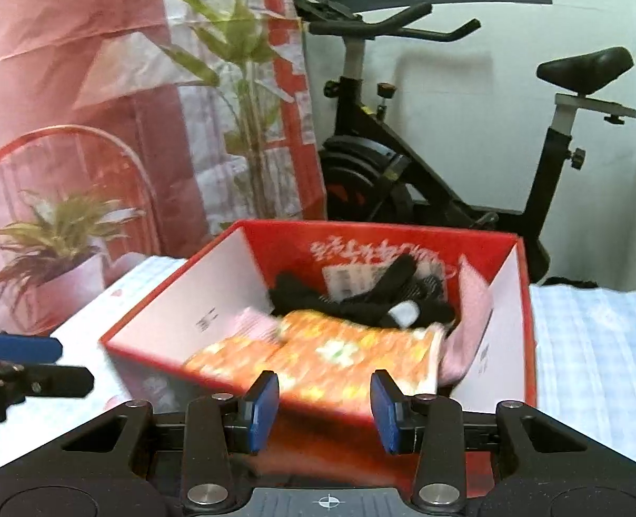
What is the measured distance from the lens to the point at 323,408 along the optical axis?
190 millimetres

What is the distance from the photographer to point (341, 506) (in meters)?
0.052

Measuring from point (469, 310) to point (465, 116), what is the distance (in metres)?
1.010

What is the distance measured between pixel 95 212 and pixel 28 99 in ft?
0.800

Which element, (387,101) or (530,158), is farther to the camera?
(387,101)

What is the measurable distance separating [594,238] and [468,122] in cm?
54.2

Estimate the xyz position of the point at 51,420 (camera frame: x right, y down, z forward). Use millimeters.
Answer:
(-311, 181, 351)

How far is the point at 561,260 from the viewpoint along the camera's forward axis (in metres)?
1.109

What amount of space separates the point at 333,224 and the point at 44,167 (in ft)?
1.630

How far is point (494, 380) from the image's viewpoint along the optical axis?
0.230 m

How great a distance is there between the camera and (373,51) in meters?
1.206

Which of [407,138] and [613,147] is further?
[407,138]

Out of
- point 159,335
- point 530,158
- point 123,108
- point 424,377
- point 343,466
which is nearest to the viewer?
point 343,466

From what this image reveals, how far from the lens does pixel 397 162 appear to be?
1036 millimetres

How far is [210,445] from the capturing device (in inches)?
2.70

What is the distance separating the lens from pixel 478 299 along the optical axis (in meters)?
0.299

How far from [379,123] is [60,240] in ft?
2.713

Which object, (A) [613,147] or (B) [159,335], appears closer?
(B) [159,335]

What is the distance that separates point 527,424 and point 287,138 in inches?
37.76

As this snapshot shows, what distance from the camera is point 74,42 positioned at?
1.646 ft

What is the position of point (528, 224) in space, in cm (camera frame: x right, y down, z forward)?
(52.2, -9.3, 87.8)

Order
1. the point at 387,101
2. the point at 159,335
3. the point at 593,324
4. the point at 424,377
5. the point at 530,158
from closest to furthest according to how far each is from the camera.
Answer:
1. the point at 424,377
2. the point at 159,335
3. the point at 593,324
4. the point at 530,158
5. the point at 387,101

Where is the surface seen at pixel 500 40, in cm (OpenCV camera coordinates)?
(53.4, -65.9, 94.7)
